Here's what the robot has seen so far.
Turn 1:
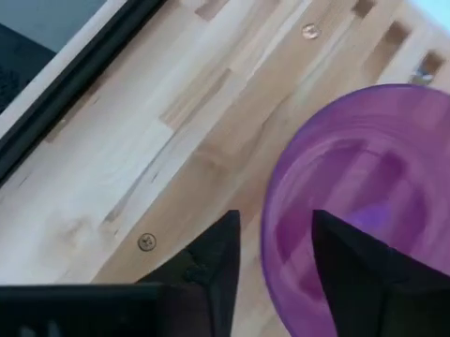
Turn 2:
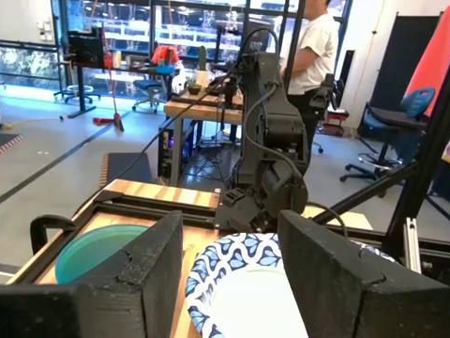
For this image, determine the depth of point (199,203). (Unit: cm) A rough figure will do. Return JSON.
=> {"value_cm": 85}
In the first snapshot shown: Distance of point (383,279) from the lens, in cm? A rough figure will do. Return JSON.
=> {"value_cm": 6}
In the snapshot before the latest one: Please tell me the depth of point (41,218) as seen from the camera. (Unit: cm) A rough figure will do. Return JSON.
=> {"value_cm": 30}
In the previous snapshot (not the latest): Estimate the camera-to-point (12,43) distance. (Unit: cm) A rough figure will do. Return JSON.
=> {"value_cm": 56}
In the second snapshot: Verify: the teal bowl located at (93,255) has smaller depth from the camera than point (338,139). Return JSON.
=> {"value": true}
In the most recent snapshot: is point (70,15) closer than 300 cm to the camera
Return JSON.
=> {"value": false}
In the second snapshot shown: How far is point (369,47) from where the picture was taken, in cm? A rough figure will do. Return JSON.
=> {"value_cm": 491}
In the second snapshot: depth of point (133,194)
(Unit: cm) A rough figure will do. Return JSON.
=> {"value_cm": 86}
